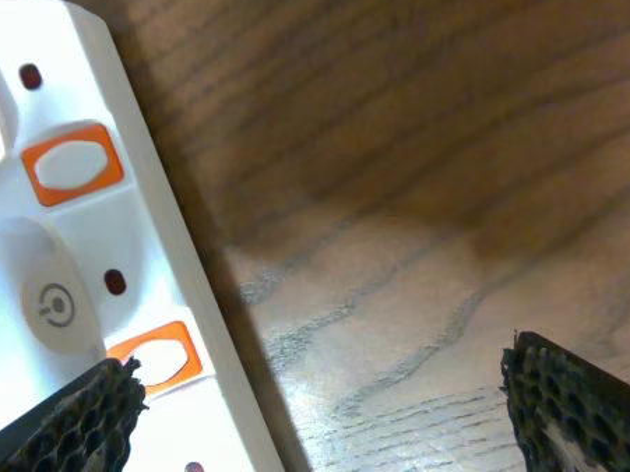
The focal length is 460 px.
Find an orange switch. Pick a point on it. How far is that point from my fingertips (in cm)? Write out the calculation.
Where the fingertips would meet: at (302, 385), depth ≈ 9.5 cm
Orange switch: at (73, 164), depth ≈ 11.4 cm
Forward = object depth - fingertip depth = 11.4 - 9.5 = 1.9 cm
Right of the fingertips ≈ -5.8 cm
Down from the fingertips ≈ -4.9 cm
Distance = √(forward² + right² + down²) = √(1.9² + (-5.8)² + (-4.9)²) = 7.8 cm
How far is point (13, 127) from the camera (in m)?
0.11
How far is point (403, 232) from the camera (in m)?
0.12
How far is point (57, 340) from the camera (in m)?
0.09
